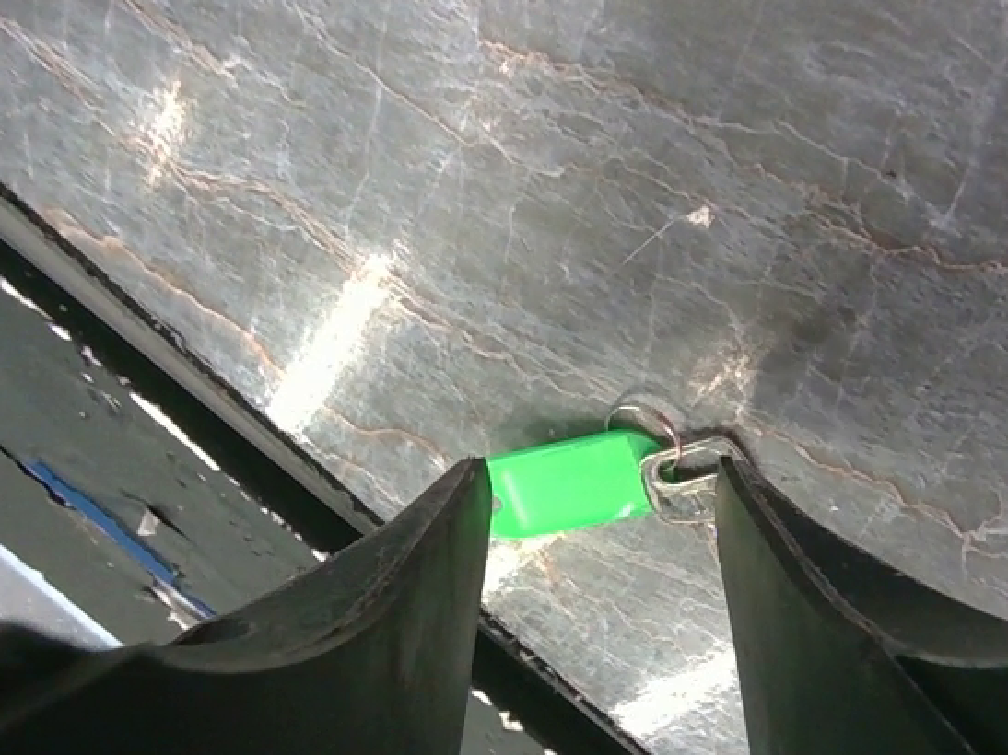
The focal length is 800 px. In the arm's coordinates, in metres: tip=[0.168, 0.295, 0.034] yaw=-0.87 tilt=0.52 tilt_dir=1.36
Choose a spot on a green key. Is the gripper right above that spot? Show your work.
Green key: pixel (568, 483)
Where the gripper would land: (640, 417)
Gap right in the picture ≈ -0.014 m
Gap up in the picture ≈ -0.015 m
Picture right, in the arm's axes = (cos(yaw), sin(yaw)) = (cos(-0.87), sin(-0.87)) = (0.645, -0.764)
Picture up, in the arm's axes = (-sin(yaw), cos(yaw)) = (0.764, 0.645)
Move = gap right * picture right + gap up * picture up = -0.014 * (0.645, -0.764) + (-0.015) * (0.764, 0.645) = (-0.020, 0.001) m
Target = tip + move = (0.168, 0.295) + (-0.020, 0.001) = (0.148, 0.296) m
Length of the move = sqrt((-0.020)^2 + 0.001^2) = 0.02002 m
Lined up (within 0.02 m)? 0.02002 >= 0.02, so no
